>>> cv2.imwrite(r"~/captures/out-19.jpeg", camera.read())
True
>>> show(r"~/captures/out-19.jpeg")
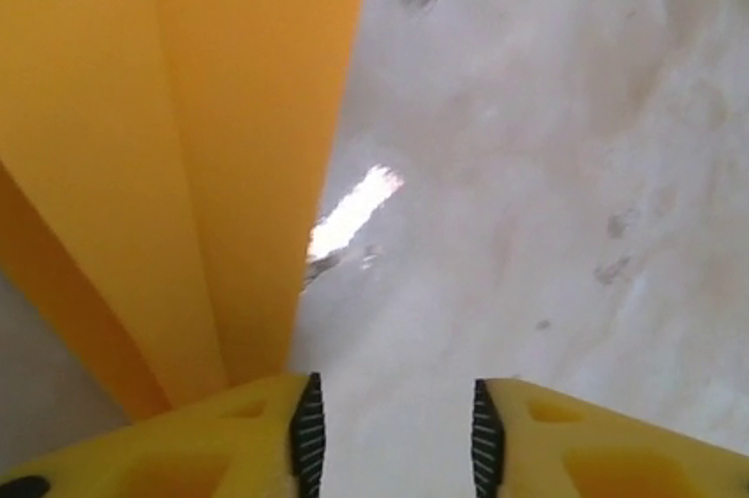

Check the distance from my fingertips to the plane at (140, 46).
It measures 5.9cm.
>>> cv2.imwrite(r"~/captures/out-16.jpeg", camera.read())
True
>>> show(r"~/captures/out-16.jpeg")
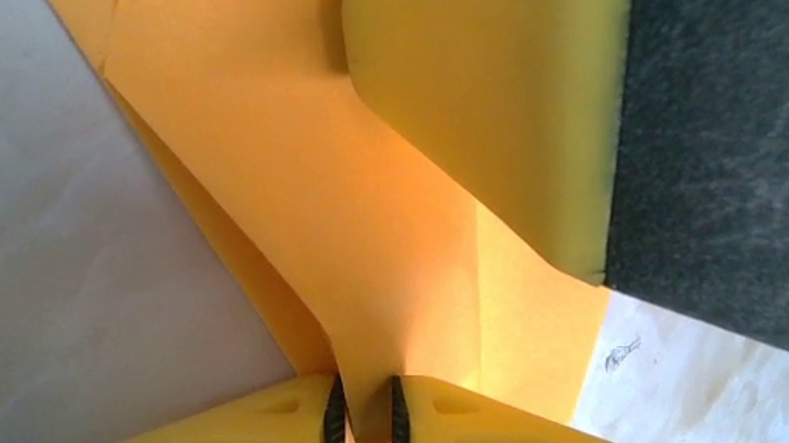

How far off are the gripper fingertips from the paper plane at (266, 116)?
4.8cm from the fingertips.
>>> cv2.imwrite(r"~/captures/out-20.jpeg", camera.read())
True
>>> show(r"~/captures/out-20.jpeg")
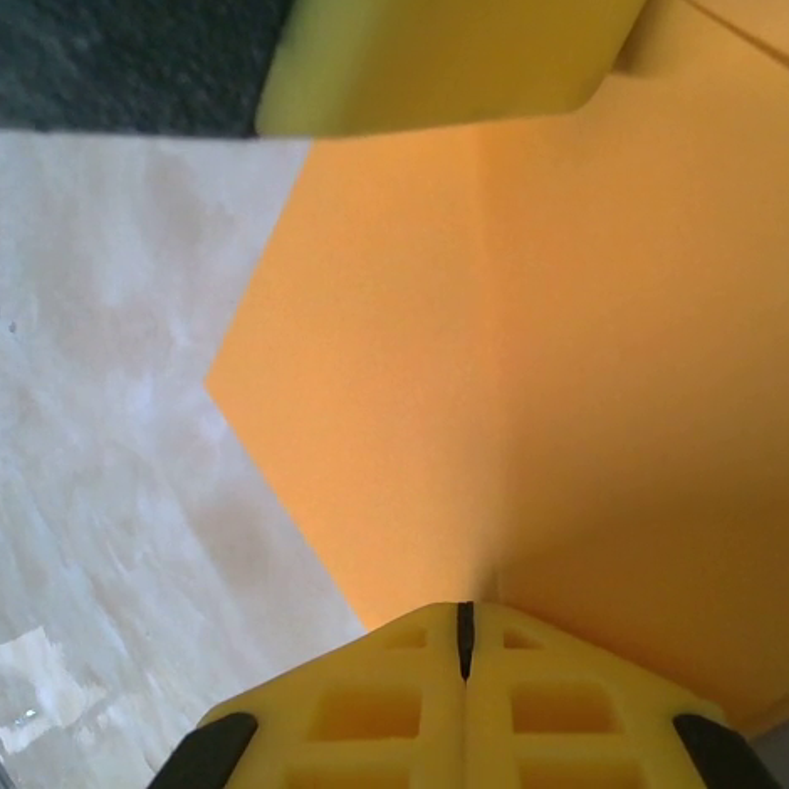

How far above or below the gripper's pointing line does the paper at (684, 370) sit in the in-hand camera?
Just 4.3cm up.
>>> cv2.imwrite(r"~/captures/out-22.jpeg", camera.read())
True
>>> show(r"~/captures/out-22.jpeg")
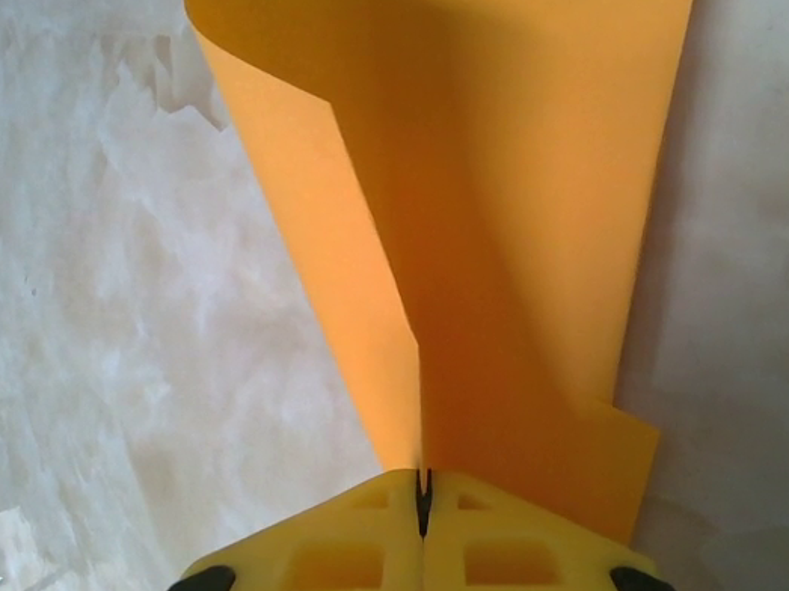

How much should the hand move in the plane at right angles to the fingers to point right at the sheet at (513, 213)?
Translate 1.3cm right and 4.4cm up.
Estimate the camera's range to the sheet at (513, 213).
Its depth is about 8.6cm.
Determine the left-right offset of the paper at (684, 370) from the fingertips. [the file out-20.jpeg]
About 2.3cm right.
